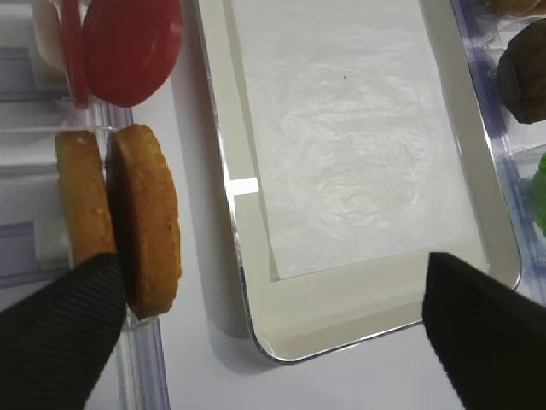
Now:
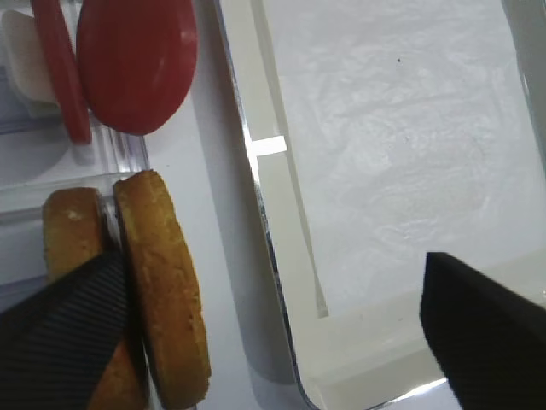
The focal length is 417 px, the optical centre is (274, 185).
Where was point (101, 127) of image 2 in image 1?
[94, 102]
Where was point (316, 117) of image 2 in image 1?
[275, 115]
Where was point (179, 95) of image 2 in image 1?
[166, 73]
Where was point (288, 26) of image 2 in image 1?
[256, 41]
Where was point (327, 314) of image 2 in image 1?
[278, 279]
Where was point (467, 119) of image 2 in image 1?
[400, 129]
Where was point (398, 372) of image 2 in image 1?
[337, 333]
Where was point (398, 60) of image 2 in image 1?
[344, 77]
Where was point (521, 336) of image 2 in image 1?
on the gripper
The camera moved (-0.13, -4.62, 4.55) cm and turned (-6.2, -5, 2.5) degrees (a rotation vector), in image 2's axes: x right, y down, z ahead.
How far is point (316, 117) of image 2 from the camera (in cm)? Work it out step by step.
Match in image 1: (275, 115)
Lens distortion: small
With the camera's turn undone = (275, 115) rotated by (6.2, 5, -2.5) degrees = (308, 66)
Disparity in y = 66 - 117 = -51 px
Pixels from centre = 66 - 185 = -119 px
Depth = (focal length × move down - pixels from centre × move ahead) / disparity = (417 × (-4.62) - (-119) × 4.55) / (-51) = (-1926.54 - (-541.45)) / (-51) = -1385.09 / (-51) = 27.2 cm
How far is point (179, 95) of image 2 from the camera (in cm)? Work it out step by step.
Match in image 1: (166, 73)
Lens distortion: small
With the camera's turn undone = (166, 73) rotated by (6.2, 5, -2.5) degrees = (195, 30)
Disparity in y = 30 - 95 = -65 px
Pixels from centre = 30 - 185 = -155 px
Depth = (focal length × move down - pixels from centre × move ahead) / disparity = (417 × (-4.62) - (-155) × 4.55) / (-65) = (-1926.54 - (-705.25)) / (-65) = -1221.29 / (-65) = 18.8 cm
